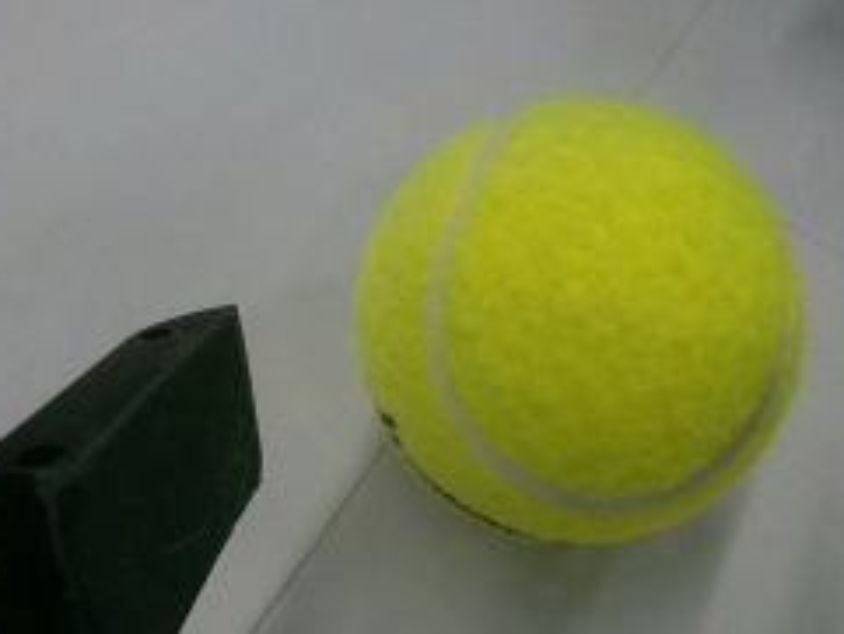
Input: Tell me how wide the yellow-green tennis ball is. Roughly is fine.
Output: approx. 6 cm
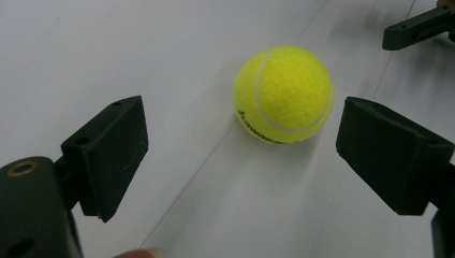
Input: Tell me how wide the tennis ball is. Roughly is fine.
Output: approx. 6 cm
